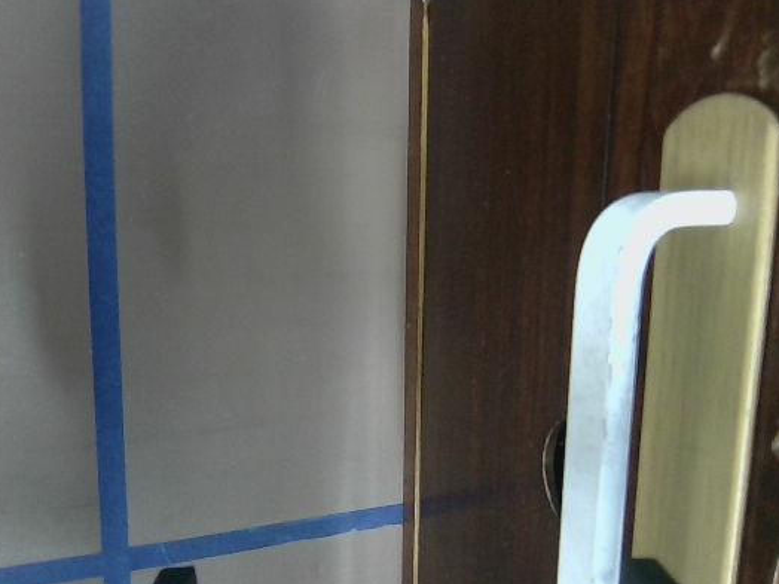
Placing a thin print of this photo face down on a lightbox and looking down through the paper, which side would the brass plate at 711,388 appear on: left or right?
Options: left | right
left

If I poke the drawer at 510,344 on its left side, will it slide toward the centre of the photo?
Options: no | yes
no

